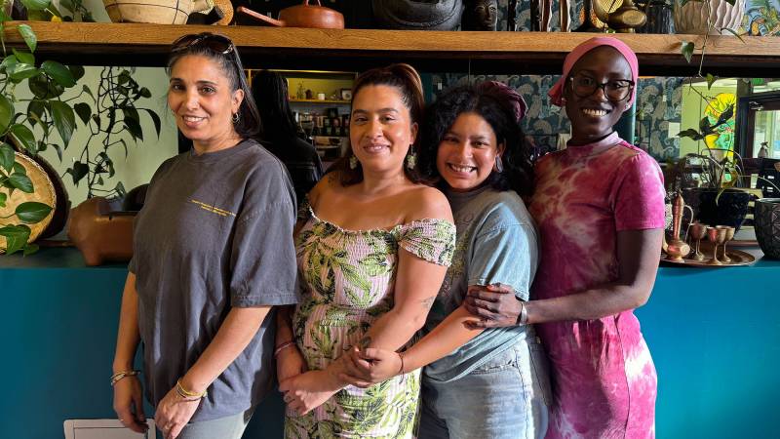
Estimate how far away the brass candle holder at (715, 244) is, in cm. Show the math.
Edges: (715, 226), (715, 265)
Real size ≈ 11.6 cm
Apparent size = 265 - 226 = 39 px
Focal length ≈ 560 px
Distance from the camera = focal length × real size / apparent size = 560 × 11.6 / 39 = 166.6 cm
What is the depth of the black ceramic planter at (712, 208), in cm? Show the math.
Edges: (683, 197), (748, 207)
Real size ≈ 21.3 cm
Apparent size = √((748 - 683)² + (207 - 197)²) = 66 px
Distance from the camera = focal length × real size / apparent size = 560 × 21.3 / 66 = 180.7 cm
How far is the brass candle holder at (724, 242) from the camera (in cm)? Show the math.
Edges: (728, 226), (723, 263)
Real size ≈ 10.9 cm
Apparent size = √((728 - 723)² + (263 - 226)²) = 37 px
Distance from the camera = focal length × real size / apparent size = 560 × 10.9 / 37 = 165.0 cm
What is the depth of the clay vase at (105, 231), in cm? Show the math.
Edges: (100, 196), (100, 265)
Real size ≈ 19.9 cm
Apparent size = 265 - 196 = 69 px
Distance from the camera = focal length × real size / apparent size = 560 × 19.9 / 69 = 161.5 cm
